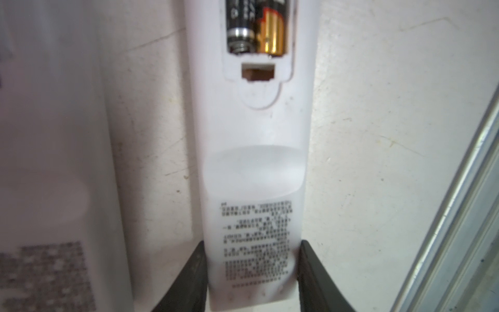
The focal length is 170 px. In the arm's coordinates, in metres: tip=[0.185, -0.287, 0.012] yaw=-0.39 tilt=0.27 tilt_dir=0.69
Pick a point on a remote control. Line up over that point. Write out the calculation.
Remote control: pixel (253, 162)
Going straight down, the gripper lands at: (249, 254)
Offset right in the picture ≈ 0.000 m
Offset up in the picture ≈ 0.052 m
Picture right, in the arm's axes = (cos(yaw), sin(yaw)) = (cos(-0.39), sin(-0.39)) = (0.925, -0.380)
Picture up, in the arm's axes = (-sin(yaw), cos(yaw)) = (0.380, 0.925)
Move = offset right · picture right + offset up · picture up = 0.000 · (0.925, -0.380) + 0.052 · (0.380, 0.925) = (0.020, 0.048) m
New position = tip + move = (0.185, -0.287) + (0.020, 0.048) = (0.205, -0.239) m
Distance to move = √(0.020² + 0.048²) = 0.052 m
Lined up before the move (within 0.02 m)? 0.052 ≥ 0.02, so no
